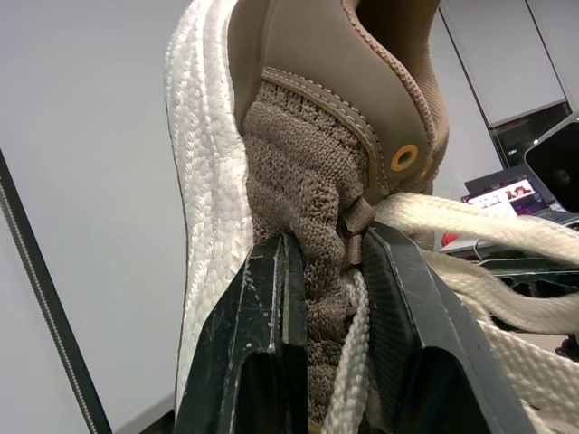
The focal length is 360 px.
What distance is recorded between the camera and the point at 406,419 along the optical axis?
66 mm

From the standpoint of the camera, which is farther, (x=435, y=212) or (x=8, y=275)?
(x=8, y=275)

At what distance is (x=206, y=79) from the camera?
128 millimetres

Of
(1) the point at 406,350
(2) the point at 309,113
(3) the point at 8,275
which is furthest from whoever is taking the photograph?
(3) the point at 8,275

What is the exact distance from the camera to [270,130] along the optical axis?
9.2cm

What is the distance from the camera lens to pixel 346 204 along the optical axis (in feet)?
0.284

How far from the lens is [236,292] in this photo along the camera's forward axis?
6.9 centimetres

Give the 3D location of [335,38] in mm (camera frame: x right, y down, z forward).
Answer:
(10, -41, 82)

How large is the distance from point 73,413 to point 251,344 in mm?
716

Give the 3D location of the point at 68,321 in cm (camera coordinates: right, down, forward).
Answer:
(-40.5, 19.2, 63.5)

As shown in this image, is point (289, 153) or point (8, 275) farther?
point (8, 275)

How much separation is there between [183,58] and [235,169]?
0.058 metres

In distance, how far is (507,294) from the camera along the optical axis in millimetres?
91

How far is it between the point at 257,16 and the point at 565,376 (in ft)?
0.358

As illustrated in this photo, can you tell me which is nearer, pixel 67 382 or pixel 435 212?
pixel 435 212

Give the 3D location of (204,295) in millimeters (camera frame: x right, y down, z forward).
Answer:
(-28, 25, 111)

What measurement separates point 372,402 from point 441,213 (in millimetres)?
53

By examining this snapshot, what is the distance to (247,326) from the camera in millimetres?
63

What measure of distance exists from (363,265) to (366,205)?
0.58 inches

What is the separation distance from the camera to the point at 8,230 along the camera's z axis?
0.586 m

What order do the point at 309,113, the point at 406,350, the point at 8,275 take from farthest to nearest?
the point at 8,275 > the point at 309,113 > the point at 406,350

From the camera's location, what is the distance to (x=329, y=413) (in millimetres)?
76

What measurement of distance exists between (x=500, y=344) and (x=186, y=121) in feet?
0.398
